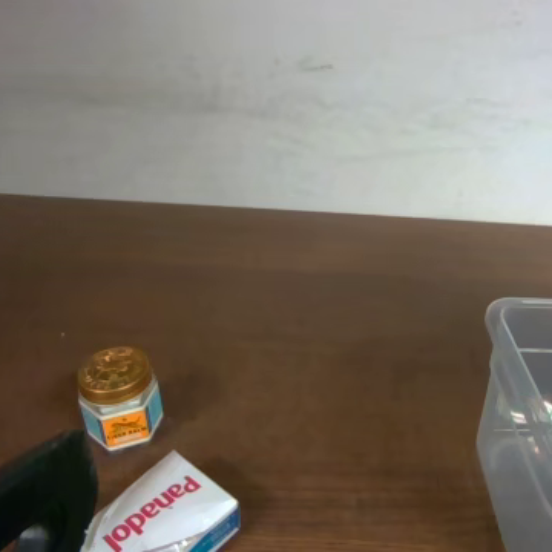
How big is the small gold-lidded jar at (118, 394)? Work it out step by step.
Physical size ≈ 5.7 cm
Edge pixels: (107, 350), (131, 446)
Size in pixels = √((131 - 107)² + (446 - 350)²) = 99 px
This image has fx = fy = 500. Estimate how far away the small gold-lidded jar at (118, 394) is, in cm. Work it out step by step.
Distance from the camera = focal length × physical size / size in pixels = 500 × 5.7 / 99 = 28.8 cm
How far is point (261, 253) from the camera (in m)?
0.523
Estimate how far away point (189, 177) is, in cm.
61.3
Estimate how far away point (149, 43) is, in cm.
53.9
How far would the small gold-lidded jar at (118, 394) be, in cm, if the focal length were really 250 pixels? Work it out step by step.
Distance from the camera = focal length × physical size / size in pixels = 250 × 5.7 / 99 = 14.4 cm
